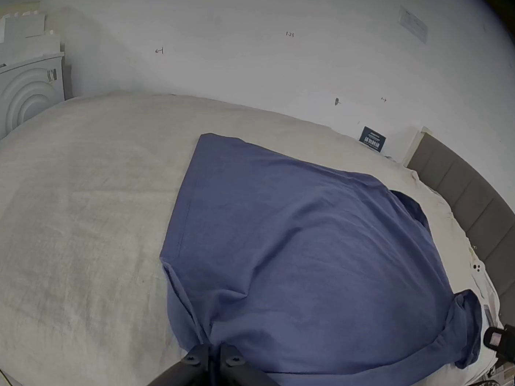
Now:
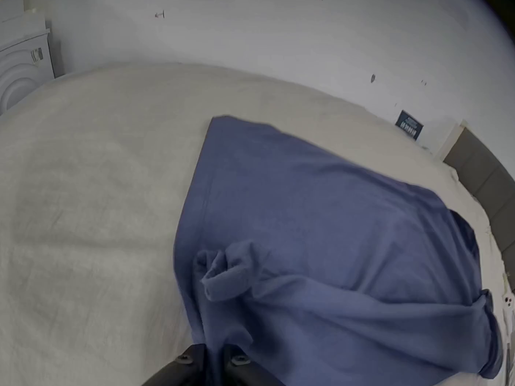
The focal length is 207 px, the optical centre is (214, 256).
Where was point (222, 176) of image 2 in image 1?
[207, 163]
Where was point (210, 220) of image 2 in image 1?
[200, 180]
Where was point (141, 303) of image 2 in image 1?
[162, 211]
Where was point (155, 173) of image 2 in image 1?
[167, 161]
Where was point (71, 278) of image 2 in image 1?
[118, 203]
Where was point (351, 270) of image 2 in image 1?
[286, 206]
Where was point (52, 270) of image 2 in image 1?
[104, 200]
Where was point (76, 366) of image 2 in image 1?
[118, 240]
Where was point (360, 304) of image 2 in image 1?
[290, 219]
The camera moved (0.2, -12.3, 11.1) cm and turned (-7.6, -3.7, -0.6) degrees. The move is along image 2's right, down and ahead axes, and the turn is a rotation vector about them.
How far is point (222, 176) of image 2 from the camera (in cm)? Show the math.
Same point in image 1: (207, 163)
Lens distortion: too large to triangulate
Depth by eye ≈ 20.3 cm
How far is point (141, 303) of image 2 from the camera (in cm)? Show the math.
Same point in image 1: (162, 211)
Lens distortion: small
With the camera's turn undone = (162, 211) rotated by (7.6, 3.7, 0.6) degrees = (175, 182)
Parallax in y = 182 - 303 = -121 px
Pixels from centre = 182 - 256 = -74 px
Depth = (focal length * move down - pixels from centre * move ahead) / parallax = (207 * (-12.3) - (-74) * 11.1) / (-121) = (-2546.1 - (-821.4)) / (-121) = -1724.7 / (-121) = 14.3 cm
